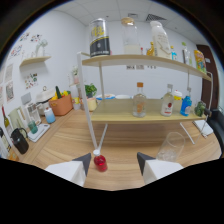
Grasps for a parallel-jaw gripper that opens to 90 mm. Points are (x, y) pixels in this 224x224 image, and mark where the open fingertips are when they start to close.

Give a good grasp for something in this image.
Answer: [[92, 159], [104, 156]]

